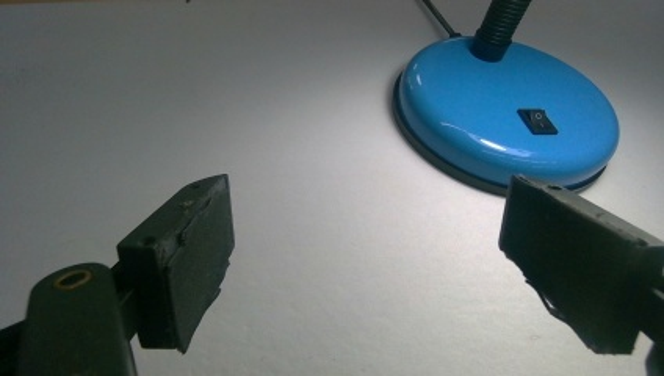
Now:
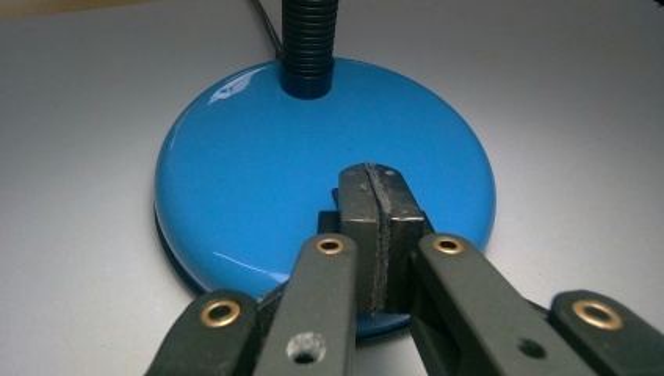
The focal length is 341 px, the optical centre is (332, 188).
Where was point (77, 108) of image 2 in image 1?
[324, 54]
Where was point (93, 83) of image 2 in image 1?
[328, 41]
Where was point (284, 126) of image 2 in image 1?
[478, 74]
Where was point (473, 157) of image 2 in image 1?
[604, 107]
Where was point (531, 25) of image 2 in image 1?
[642, 36]
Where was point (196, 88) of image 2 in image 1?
[395, 52]
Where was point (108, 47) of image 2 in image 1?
[329, 20]
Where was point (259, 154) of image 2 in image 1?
[468, 87]
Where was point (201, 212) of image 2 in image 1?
[443, 110]
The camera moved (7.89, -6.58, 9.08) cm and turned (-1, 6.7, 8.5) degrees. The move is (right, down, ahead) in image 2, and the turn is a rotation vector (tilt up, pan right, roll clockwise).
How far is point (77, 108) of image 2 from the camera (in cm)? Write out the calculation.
Same point in image 1: (324, 54)
Lens distortion: small
Corrected for the turn = (324, 54) rotated by (1, -6.7, -8.5) degrees = (263, 51)
Disparity in x = 263 - 77 = 186 px
Pixels from centre = 263 - 332 = -69 px
Depth = (focal length · move right - pixels from centre · move ahead) / disparity = (341 · 7.89 - (-69) · 9.08) / 186 = (2690.49 - (-626.52)) / 186 = 3317.01 / 186 = 17.8 cm
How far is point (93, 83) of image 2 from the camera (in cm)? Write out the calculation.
Same point in image 1: (328, 41)
Lens distortion: small
Corrected for the turn = (328, 41) rotated by (1, -6.7, -8.5) degrees = (265, 37)
Disparity in x = 265 - 93 = 172 px
Pixels from centre = 265 - 332 = -67 px
Depth = (focal length · move right - pixels from centre · move ahead) / disparity = (341 · 7.89 - (-67) · 9.08) / 172 = (2690.49 - (-608.36)) / 172 = 3298.85 / 172 = 19.2 cm
